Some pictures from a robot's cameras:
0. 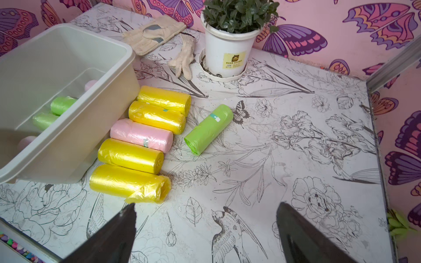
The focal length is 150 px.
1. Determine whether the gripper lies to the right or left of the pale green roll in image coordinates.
right
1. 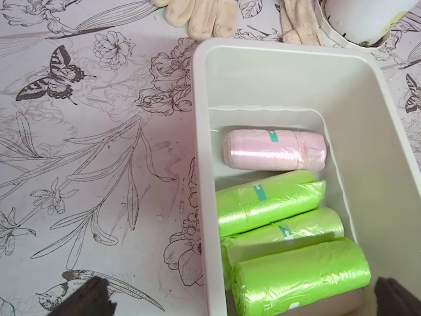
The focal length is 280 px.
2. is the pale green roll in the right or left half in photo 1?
right
